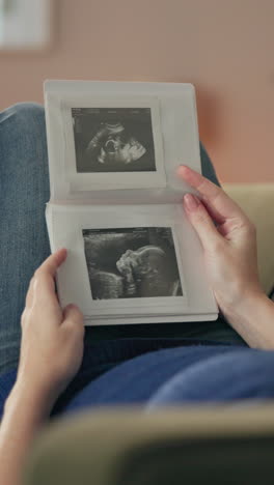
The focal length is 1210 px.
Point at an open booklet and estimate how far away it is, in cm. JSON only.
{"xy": [126, 201], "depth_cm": 127.1}
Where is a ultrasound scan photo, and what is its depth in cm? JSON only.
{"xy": [132, 262], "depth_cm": 124.2}
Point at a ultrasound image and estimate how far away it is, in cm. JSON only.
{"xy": [113, 139], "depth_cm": 128.2}
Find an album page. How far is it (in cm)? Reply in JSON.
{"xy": [130, 263], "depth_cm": 124.0}
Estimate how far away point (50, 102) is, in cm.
126.5
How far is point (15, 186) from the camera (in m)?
1.288
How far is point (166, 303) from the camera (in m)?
1.225
